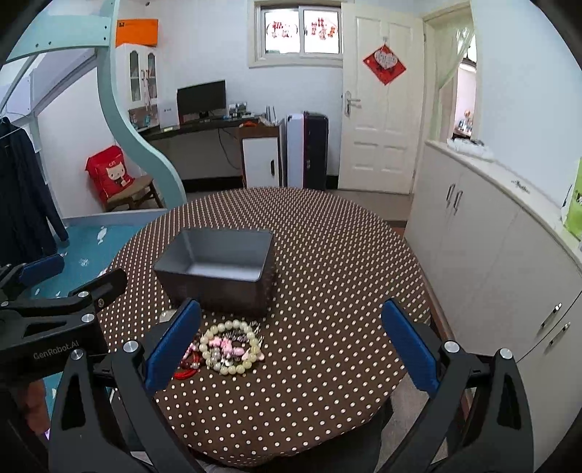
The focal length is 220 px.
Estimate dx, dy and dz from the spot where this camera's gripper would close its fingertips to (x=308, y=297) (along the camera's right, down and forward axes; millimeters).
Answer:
(23, 44, 164)

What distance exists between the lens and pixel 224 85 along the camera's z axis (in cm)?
169.9

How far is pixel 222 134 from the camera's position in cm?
207.7

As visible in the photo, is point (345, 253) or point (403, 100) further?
point (403, 100)

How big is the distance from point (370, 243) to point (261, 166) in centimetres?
143.6

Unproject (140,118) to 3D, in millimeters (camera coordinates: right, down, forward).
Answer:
(-1447, -1148, 1580)

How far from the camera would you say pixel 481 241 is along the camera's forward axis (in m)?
0.677

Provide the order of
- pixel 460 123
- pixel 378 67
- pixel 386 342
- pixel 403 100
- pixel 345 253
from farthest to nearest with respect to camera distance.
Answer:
pixel 460 123 → pixel 403 100 → pixel 378 67 → pixel 345 253 → pixel 386 342

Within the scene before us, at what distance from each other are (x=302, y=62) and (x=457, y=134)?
12.726 feet

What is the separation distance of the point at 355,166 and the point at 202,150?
1.623 m

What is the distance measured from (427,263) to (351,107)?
5.012 feet

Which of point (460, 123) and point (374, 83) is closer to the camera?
point (374, 83)

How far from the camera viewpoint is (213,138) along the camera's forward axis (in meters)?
2.099

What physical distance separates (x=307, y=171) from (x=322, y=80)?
0.950 metres

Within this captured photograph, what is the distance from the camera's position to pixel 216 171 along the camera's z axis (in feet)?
7.628

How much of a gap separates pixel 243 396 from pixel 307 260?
22.4 cm

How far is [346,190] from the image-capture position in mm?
2281

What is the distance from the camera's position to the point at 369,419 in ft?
0.525

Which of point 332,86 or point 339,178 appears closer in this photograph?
point 332,86

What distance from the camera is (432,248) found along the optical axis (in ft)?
3.513

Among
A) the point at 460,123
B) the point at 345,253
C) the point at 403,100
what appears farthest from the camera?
the point at 460,123

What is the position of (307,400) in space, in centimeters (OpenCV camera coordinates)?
(1.7, 16.2, 17.9)

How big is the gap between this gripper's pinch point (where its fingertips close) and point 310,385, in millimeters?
133

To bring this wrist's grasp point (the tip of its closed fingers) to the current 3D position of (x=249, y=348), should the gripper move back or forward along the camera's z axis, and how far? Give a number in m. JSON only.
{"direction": "forward", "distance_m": 0.096}

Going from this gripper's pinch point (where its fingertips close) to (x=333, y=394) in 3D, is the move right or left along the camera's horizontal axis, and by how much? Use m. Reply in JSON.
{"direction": "right", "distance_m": 0.041}

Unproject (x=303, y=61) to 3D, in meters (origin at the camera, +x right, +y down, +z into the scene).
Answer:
(0.124, -1.661, 1.650)

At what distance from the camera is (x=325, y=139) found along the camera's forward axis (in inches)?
65.15
